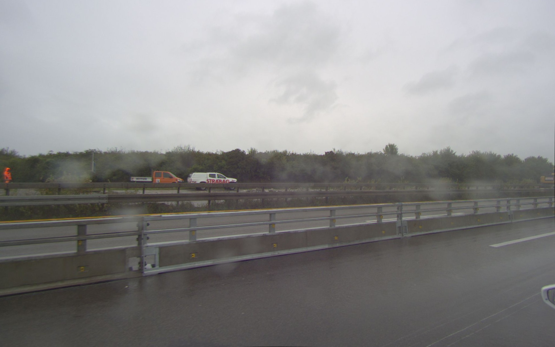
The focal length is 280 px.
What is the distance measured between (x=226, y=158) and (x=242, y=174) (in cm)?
351

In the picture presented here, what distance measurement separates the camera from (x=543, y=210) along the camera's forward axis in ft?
39.8

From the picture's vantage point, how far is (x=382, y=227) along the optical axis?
22.6ft

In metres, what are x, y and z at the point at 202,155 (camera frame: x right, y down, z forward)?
(-12.06, -3.03, 44.33)

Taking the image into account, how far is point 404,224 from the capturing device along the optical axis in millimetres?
7599

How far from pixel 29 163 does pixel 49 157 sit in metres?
2.74

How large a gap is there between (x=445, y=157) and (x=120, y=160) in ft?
214

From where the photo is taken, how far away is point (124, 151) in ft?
149

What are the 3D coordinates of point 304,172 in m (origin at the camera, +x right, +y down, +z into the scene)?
(4.09, -0.55, 46.59)

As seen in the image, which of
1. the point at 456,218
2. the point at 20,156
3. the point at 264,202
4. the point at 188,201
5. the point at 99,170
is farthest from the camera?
the point at 20,156

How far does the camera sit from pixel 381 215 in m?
6.86

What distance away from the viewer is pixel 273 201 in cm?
1419

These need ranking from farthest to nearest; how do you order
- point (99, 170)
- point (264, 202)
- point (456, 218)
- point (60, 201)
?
point (99, 170) > point (264, 202) > point (60, 201) > point (456, 218)

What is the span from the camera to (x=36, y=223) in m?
7.99

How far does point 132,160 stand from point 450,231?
4490cm

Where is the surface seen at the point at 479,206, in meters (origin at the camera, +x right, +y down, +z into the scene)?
(6.40, 0.95, 9.12)

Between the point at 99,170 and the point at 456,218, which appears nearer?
the point at 456,218

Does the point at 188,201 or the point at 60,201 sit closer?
the point at 60,201

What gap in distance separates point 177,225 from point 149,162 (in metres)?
38.4

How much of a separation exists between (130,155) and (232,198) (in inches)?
1483

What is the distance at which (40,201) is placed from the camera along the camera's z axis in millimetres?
9387

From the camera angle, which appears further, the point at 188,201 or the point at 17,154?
the point at 17,154

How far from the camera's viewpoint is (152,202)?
11.6m
